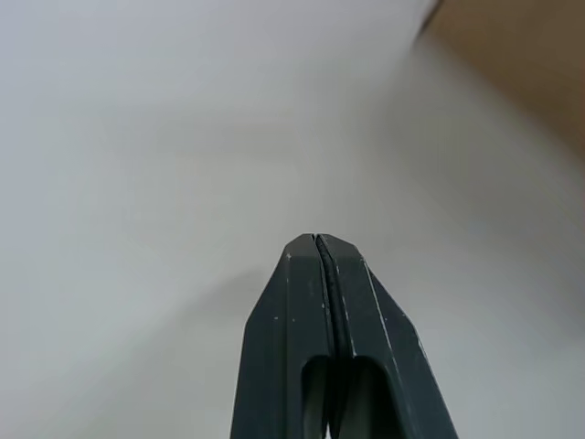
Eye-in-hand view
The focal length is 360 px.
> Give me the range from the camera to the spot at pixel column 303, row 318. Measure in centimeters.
6.1 cm
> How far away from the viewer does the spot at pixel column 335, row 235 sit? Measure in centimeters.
11.7 cm
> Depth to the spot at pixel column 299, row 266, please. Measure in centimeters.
7.2 cm
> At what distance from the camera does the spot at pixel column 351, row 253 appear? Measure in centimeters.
7.6 cm
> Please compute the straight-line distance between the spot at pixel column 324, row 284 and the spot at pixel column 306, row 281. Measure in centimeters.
0.4 cm
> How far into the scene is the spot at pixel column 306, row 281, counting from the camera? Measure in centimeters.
6.9 cm
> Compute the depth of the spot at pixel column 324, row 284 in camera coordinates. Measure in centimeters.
6.9 cm
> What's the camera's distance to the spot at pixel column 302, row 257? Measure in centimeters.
7.5 cm
